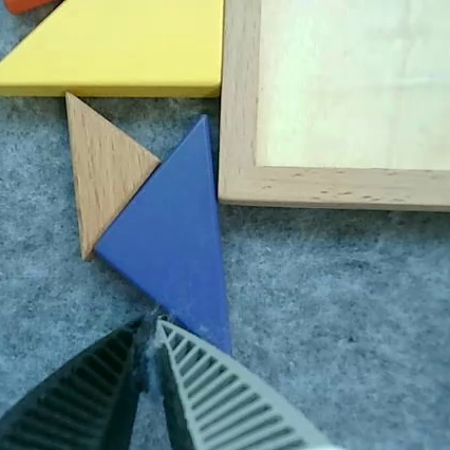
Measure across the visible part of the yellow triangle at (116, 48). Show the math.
Actual size ≈ 5.8 cm
Edge pixels: (14, 48), (221, 48)
Apparent size = 221 − 14 = 207 px
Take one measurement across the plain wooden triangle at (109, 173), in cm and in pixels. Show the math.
Actual size ≈ 2.2 cm
Edge pixels: (74, 177), (153, 169)
Apparent size = √((153 − 74)² + (177 − 169)²) = 79 px
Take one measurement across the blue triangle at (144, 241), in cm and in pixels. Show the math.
Actual size ≈ 3.3 cm
Edge pixels: (95, 246), (219, 234)
Apparent size = √((219 − 95)² + (246 − 234)²) = 125 px
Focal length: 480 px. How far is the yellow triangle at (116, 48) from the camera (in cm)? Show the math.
Depth = focal length × actual size ÷ apparent size = 480 × 5.8 ÷ 207 = 13.4 cm
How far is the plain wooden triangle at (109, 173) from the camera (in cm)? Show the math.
Depth = focal length × actual size ÷ apparent size = 480 × 2.2 ÷ 79 = 13.4 cm
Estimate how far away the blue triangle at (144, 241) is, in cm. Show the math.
Depth = focal length × actual size ÷ apparent size = 480 × 3.3 ÷ 125 = 12.7 cm
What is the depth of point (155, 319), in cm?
13.2
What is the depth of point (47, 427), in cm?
8.9
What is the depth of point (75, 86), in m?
0.133
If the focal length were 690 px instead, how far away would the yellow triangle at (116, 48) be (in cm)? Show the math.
Depth = focal length × actual size ÷ apparent size = 690 × 5.8 ÷ 207 = 19.3 cm
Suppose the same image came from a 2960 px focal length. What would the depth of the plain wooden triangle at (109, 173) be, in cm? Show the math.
Depth = focal length × actual size ÷ apparent size = 2960 × 2.2 ÷ 79 = 82.4 cm
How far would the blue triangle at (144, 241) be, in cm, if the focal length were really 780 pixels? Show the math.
Depth = focal length × actual size ÷ apparent size = 780 × 3.3 ÷ 125 = 20.6 cm
